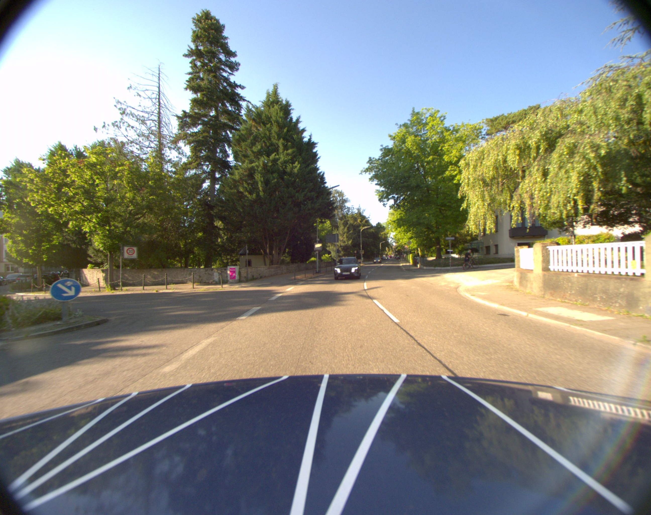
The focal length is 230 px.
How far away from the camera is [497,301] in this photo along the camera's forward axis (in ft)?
26.7

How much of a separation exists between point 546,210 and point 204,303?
1214 cm

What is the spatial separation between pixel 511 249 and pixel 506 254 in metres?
0.66

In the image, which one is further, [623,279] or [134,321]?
[134,321]

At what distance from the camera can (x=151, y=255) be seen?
1895cm

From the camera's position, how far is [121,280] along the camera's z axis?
20.0 meters

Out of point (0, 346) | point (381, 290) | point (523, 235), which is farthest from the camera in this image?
point (523, 235)

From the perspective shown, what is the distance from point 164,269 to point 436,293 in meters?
20.3

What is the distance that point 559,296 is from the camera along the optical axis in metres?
6.96

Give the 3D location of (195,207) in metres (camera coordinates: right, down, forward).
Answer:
(-12.62, -5.06, 21.92)

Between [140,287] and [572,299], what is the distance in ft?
84.2

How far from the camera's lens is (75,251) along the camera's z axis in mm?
28146

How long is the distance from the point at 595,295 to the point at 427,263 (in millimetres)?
24318

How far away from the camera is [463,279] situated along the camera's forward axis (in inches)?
608

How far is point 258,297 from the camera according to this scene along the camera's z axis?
10811 mm

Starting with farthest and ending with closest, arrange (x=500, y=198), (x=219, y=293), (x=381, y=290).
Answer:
(x=219, y=293)
(x=381, y=290)
(x=500, y=198)

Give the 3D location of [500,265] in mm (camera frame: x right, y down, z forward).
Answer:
(16312, 496, 21399)

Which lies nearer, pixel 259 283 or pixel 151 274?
pixel 259 283

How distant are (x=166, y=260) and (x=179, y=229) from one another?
3423 mm

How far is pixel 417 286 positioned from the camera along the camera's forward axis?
1306 cm

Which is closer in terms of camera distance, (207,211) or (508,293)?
(508,293)

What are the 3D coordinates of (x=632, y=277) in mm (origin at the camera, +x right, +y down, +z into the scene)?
(7248, 408, 5419)

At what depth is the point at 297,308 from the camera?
7.89 m
